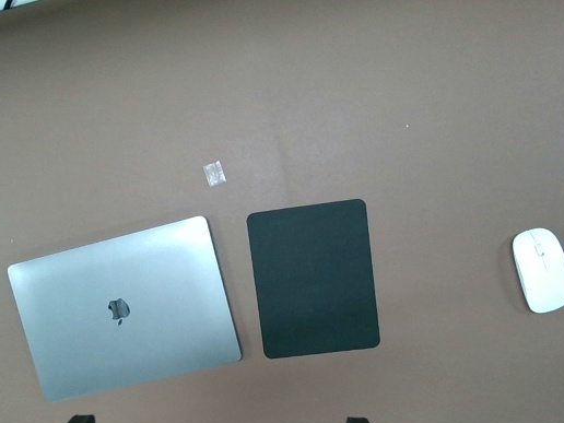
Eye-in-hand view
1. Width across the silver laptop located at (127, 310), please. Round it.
Roughly 21cm.
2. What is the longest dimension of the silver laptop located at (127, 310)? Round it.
I'd say 30cm.
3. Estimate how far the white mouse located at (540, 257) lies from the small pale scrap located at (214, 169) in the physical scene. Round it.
44cm
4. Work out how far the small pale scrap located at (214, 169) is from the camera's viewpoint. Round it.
It's roughly 58cm from the lens.
